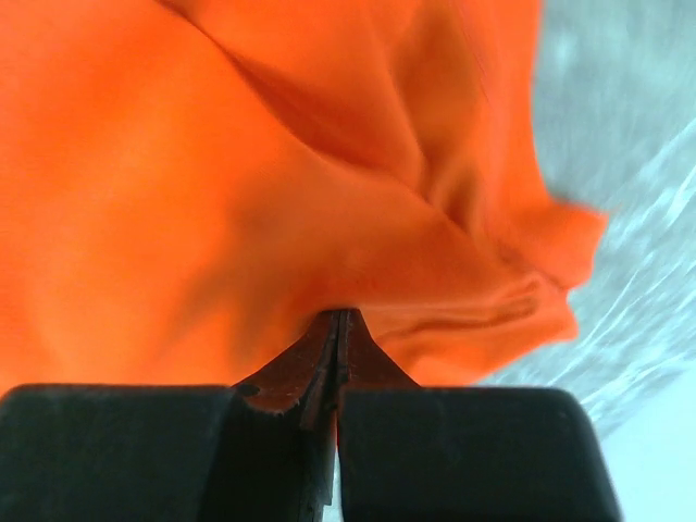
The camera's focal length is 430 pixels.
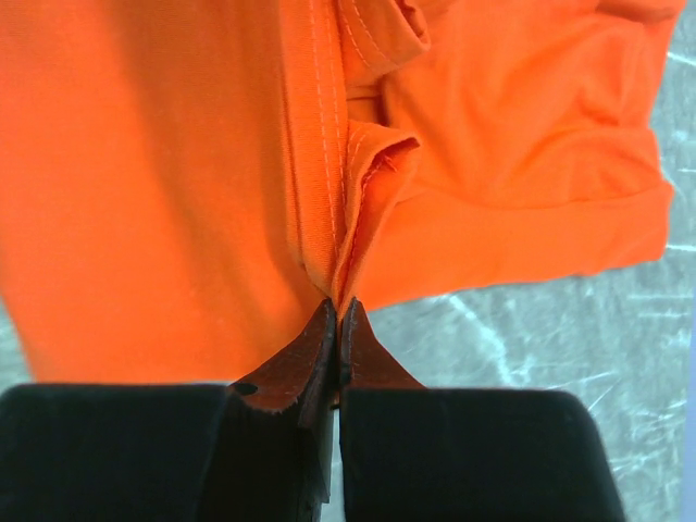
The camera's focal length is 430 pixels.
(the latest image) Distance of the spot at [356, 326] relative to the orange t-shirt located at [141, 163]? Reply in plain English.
The distance is about 4.8 inches.
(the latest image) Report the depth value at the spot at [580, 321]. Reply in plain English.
Close to 13.4 inches.
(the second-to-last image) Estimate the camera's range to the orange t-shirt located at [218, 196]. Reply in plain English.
It's roughly 4.6 inches from the lens.
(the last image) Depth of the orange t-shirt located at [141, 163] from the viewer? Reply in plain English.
I'd say 6.9 inches.
